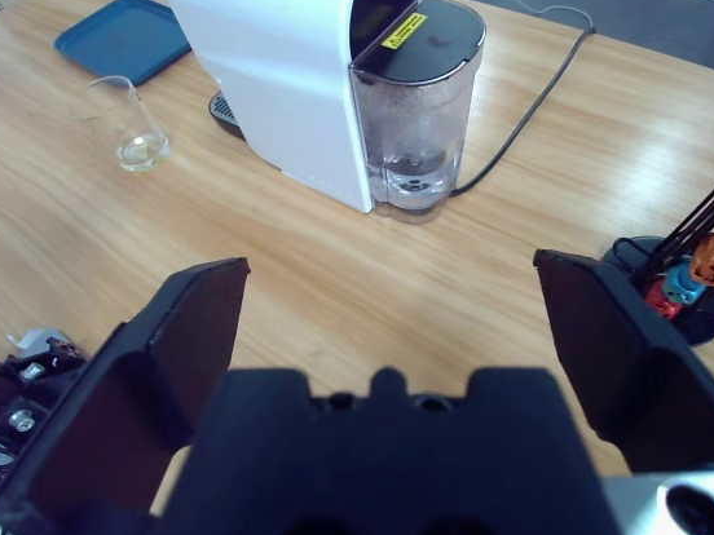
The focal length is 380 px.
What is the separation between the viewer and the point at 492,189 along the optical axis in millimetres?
413

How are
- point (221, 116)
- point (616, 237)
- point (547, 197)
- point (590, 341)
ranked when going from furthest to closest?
point (221, 116), point (547, 197), point (616, 237), point (590, 341)

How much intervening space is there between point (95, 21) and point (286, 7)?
0.622 meters

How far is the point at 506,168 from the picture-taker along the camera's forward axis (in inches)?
16.71

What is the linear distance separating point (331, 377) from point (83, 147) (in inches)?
18.25

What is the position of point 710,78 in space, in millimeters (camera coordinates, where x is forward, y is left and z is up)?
(452, -450, 243)

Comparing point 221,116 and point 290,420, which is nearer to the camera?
point 290,420

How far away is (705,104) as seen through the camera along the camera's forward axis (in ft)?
1.418

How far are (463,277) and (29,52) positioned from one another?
0.815m

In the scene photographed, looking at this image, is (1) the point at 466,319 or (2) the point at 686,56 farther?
(2) the point at 686,56

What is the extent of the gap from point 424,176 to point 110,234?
35.4cm

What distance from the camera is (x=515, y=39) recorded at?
21.09 inches

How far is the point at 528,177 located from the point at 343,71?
24.3 centimetres

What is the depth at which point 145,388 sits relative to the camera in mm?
77

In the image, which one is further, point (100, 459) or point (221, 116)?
point (221, 116)

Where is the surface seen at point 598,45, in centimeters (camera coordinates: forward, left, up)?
(50.6, -32.9, 30.4)

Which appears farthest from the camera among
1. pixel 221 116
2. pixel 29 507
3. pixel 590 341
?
pixel 221 116

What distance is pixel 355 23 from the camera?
0.890 ft

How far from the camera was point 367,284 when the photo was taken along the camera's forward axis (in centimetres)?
37.6

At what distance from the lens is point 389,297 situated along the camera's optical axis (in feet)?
1.200

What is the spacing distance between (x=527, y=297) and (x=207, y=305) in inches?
12.49

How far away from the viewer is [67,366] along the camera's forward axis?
351 millimetres

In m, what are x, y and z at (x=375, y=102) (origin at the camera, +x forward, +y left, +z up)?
(0.285, -0.014, 0.121)
